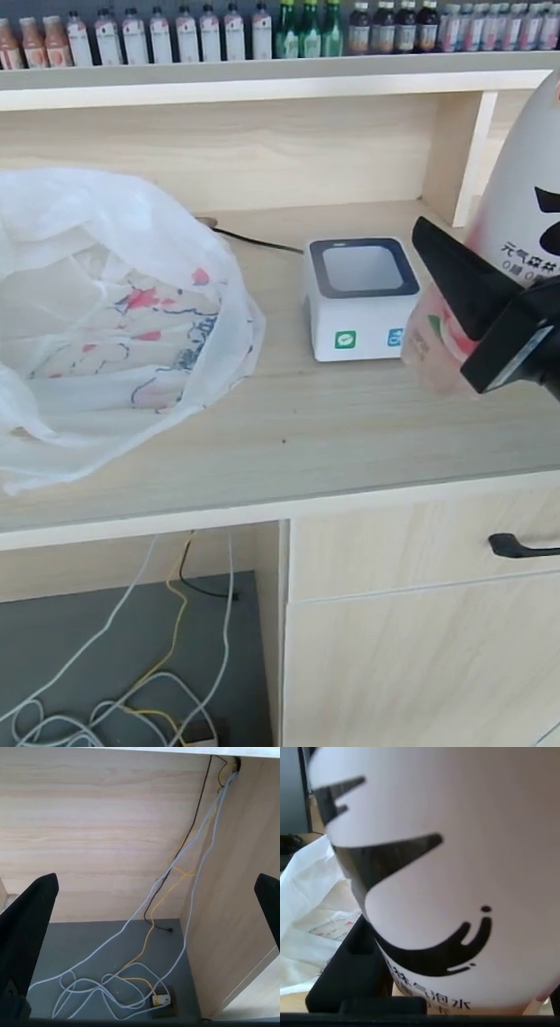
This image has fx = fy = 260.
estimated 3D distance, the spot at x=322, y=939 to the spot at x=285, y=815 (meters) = 0.39
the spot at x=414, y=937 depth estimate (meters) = 0.06
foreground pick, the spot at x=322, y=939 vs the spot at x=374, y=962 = spot at x=374, y=962
